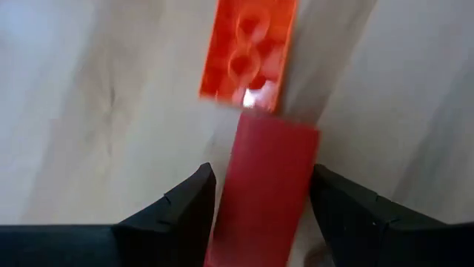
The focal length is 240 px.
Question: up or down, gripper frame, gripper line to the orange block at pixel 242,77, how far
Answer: Relative to where the jaws point in the wrist view, the orange block at pixel 242,77 is 4.4cm up.

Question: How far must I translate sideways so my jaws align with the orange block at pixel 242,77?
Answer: The lateral offset of the orange block at pixel 242,77 from the gripper fingertips is 0.9cm left.

